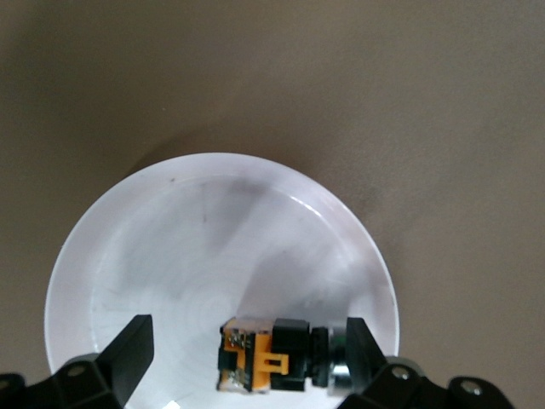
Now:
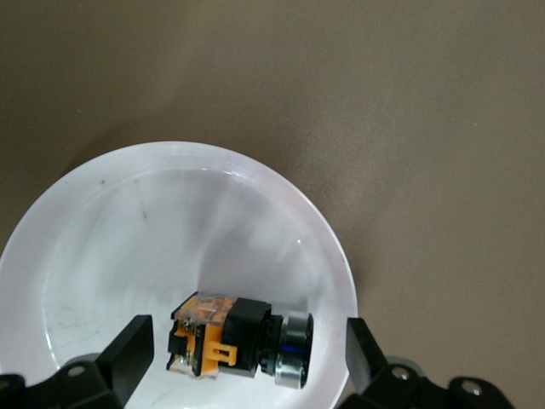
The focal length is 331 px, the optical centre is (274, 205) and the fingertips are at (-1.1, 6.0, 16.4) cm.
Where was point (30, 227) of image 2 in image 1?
[100, 210]
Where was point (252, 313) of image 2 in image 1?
[296, 324]
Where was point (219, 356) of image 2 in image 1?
[270, 367]
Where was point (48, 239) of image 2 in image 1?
[113, 224]
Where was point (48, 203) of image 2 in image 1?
[121, 191]
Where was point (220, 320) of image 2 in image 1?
[269, 329]
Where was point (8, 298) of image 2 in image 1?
[66, 272]
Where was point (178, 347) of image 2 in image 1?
[228, 363]
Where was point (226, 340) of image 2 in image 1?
[276, 349]
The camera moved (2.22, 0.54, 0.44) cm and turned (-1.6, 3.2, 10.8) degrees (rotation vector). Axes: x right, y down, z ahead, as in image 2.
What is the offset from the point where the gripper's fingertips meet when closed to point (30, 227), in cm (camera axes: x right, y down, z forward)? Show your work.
Same point in image 1: (100, 210)
Lens distortion: small
With the camera's turn undone = (100, 210) rotated by (1.6, -3.2, -10.8) degrees = (79, 236)
Parallax in x = 79 - 30 = 49 px
Pixels from centre = 79 - 274 = -195 px
Depth = (focal length * move right - pixels from centre * move ahead) / parallax = (331 * 2.22 - (-195) * 0.44) / 49 = (734.82 - (-85.8)) / 49 = 820.62 / 49 = 16.7 cm
Right of the camera ~ -12.5 cm
Down from the camera ~ 1.1 cm
From the fingertips = (right, down, depth) - fingertips = (-12.5, 1.1, 16.7) - (-1.1, 6.0, 16.4) = (-11.4, -4.9, 0.3) cm
Between the fingers? no
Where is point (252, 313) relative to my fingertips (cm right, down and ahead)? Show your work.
Same point in image 1: (296, 324)
Lens distortion: small
With the camera's turn undone = (296, 324) rotated by (1.6, -3.2, -10.8) degrees = (298, 309)
Parallax in x = 298 - 252 = 46 px
Pixels from centre = 298 - 274 = 24 px
Depth = (focal length * move right - pixels from centre * move ahead) / parallax = (331 * 2.22 - 24 * 0.44) / 46 = (734.82 - 10.56) / 46 = 724.26 / 46 = 15.7 cm
Right of the camera = (x - centre x) * depth / focal length = (252 - 274) * 15.7 / 331 = -1.0 cm
Down from the camera = (y - centre y) * depth / focal length = (313 - 205) * 15.7 / 331 = 5.1 cm
From the fingertips = (right, down, depth) - fingertips = (-1.0, 5.1, 15.7) - (-1.1, 6.0, 16.4) = (0.1, -0.9, -0.7) cm
Between the fingers? yes
